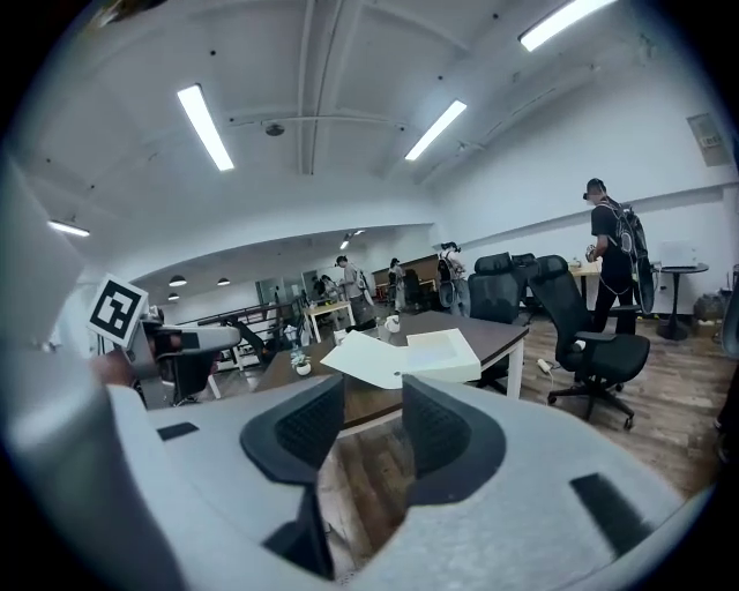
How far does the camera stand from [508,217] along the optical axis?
230.2 cm

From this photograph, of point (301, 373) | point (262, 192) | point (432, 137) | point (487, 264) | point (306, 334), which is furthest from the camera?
point (306, 334)

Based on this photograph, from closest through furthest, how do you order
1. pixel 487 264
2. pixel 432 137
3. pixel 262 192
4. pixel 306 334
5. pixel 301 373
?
pixel 301 373, pixel 487 264, pixel 432 137, pixel 262 192, pixel 306 334

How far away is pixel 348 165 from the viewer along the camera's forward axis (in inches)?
118.94

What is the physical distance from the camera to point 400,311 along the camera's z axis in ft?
15.107

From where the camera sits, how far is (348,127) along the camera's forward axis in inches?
80.72

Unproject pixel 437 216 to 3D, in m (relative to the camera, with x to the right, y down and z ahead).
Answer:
(1.547, -1.716, 3.789)

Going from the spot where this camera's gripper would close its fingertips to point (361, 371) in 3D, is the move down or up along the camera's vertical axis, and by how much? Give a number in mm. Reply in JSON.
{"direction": "down", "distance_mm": 228}

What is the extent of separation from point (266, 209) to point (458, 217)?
3.717 metres

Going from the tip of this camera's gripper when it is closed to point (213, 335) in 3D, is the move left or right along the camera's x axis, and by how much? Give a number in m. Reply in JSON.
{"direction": "left", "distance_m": 0.185}

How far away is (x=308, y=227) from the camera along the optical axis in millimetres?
2936

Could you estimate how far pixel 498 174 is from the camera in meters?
2.212

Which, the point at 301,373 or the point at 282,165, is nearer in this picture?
the point at 301,373

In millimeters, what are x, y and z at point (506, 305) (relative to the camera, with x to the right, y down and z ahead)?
(1069, 127, 1178)

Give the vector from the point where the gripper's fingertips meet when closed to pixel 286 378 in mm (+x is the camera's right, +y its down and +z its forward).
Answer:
(-369, 344, 579)

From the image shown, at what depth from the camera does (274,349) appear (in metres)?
2.046

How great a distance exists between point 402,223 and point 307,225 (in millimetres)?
1908

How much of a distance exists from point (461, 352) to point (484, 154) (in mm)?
3554

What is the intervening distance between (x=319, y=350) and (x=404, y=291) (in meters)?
3.544

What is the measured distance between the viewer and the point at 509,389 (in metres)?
0.682

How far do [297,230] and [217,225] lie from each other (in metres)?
1.473

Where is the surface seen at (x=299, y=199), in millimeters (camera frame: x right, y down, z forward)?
(-1318, -1662, 2874)

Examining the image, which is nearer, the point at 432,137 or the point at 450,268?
the point at 432,137

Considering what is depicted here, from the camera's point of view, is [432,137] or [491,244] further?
[491,244]

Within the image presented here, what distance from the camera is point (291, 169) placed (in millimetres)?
2784

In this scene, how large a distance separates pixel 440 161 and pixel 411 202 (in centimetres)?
106.7

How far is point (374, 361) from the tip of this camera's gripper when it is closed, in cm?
58.5
